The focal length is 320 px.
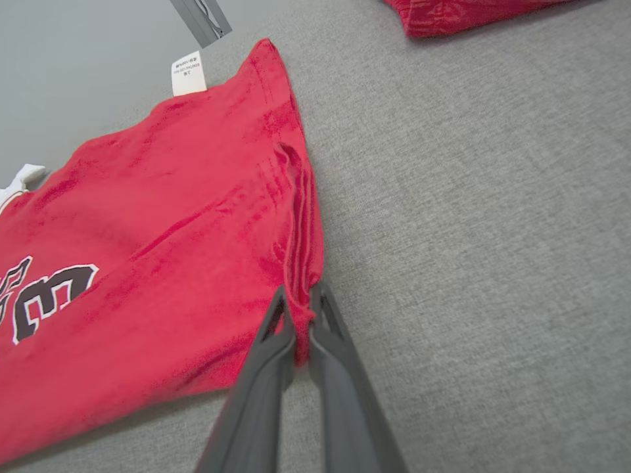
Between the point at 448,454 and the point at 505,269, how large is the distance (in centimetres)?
6.5

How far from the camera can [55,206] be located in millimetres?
235

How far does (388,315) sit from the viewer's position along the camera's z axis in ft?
0.403

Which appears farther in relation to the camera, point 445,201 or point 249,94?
point 249,94

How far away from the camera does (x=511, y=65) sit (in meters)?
0.165

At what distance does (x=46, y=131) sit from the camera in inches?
26.26

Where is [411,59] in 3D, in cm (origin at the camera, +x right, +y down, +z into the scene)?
(5.3, -9.9, 19.2)

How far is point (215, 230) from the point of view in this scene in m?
0.160

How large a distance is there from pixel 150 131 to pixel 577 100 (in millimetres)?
247

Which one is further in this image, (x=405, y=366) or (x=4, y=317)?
(x=4, y=317)

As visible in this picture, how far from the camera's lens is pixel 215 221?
162 mm

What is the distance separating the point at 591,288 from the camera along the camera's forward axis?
10.6cm

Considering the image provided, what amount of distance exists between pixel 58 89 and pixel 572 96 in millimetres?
809

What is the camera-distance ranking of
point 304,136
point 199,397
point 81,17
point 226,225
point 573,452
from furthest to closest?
point 81,17 > point 304,136 > point 226,225 > point 199,397 > point 573,452

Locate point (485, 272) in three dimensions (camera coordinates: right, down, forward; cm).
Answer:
(6.1, 1.3, 11.9)

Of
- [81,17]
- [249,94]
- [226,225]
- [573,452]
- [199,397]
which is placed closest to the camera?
[573,452]

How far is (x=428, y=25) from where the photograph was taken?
0.595 ft

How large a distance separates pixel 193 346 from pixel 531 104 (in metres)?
0.180

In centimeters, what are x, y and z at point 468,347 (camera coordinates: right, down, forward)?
(5.2, 3.8, 10.9)

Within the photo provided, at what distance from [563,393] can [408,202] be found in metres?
0.085

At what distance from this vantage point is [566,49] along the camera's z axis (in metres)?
0.160

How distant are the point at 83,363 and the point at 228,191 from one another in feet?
0.359

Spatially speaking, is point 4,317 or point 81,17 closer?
point 4,317
